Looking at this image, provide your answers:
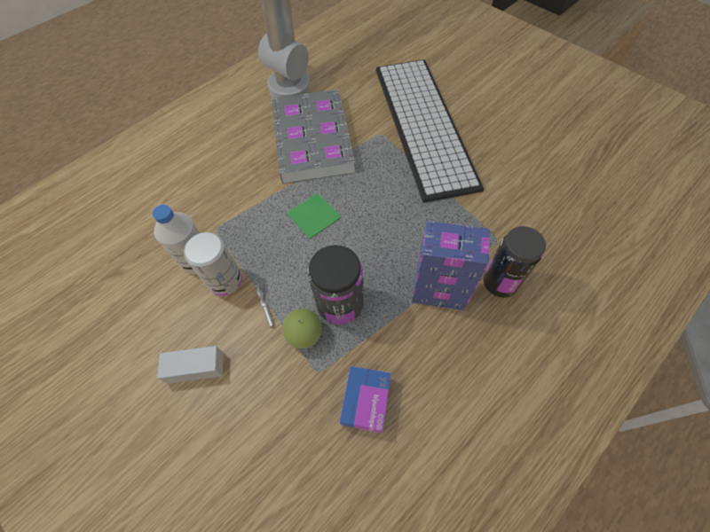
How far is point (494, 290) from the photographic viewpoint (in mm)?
732

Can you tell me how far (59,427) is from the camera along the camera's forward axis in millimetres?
664

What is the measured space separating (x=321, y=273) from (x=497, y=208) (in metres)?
0.426

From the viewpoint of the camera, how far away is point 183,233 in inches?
27.51

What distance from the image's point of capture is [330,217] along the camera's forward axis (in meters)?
0.842

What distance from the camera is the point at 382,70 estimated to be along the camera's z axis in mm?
1037

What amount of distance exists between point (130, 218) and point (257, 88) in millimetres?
455

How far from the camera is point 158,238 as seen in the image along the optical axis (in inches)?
27.50

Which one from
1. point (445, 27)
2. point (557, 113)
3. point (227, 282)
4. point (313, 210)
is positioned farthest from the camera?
point (445, 27)

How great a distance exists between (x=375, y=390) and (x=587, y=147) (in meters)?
0.719

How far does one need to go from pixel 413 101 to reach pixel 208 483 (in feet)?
2.883

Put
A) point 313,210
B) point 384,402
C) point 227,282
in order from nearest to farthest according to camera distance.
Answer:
point 384,402 < point 227,282 < point 313,210

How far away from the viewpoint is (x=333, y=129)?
36.20 inches

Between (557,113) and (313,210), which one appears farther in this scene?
(557,113)

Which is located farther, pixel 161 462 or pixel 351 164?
pixel 351 164

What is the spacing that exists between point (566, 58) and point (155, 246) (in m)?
1.094

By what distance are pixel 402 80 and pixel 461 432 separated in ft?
2.659

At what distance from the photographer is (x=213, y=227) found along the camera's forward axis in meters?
0.843

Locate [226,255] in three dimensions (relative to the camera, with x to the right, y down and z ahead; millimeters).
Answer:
(-215, -17, 693)

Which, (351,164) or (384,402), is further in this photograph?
(351,164)

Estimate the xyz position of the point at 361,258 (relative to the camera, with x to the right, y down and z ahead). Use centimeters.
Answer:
(1.3, -1.5, 79.7)

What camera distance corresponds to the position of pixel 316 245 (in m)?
0.815

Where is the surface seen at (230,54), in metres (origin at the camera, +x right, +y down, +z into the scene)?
(-0.760, -1.291, 2.518)
